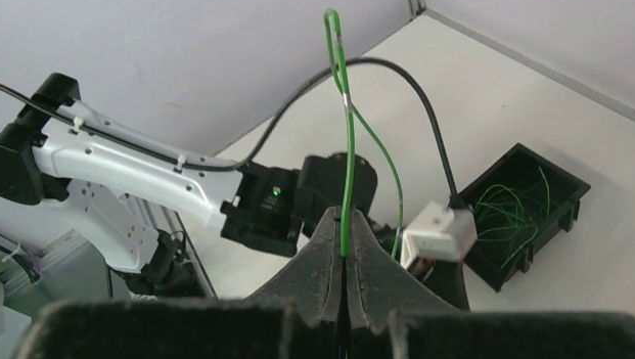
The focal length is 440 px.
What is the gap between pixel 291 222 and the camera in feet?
1.385

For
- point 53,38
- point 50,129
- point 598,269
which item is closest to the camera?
point 50,129

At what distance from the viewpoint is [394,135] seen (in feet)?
2.687

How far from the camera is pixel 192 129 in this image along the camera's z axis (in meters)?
0.971

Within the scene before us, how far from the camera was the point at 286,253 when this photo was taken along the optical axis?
17.35 inches

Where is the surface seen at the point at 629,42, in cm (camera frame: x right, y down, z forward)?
(47.5, -20.8, 62.6)

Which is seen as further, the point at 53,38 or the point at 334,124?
the point at 334,124

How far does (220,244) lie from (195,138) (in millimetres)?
291

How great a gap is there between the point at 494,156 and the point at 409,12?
1.724 feet

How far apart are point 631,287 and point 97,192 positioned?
2.186 ft

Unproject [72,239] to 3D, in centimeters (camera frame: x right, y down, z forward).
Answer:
(-50.5, 12.4, 94.9)

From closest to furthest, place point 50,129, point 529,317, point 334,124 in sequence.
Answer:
point 529,317, point 50,129, point 334,124

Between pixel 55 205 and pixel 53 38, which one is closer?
pixel 55 205

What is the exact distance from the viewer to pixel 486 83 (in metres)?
0.819

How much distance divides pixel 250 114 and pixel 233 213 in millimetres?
641

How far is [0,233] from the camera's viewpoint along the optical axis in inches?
35.19

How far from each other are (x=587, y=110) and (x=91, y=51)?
33.81 inches

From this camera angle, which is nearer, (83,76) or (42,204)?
(42,204)

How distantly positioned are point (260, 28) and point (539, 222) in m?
0.652

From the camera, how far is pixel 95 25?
0.766m

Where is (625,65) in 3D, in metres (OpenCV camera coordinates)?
(0.490, -0.180, 0.657)

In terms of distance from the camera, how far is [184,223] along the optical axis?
0.870 metres

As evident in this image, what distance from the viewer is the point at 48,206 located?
496mm
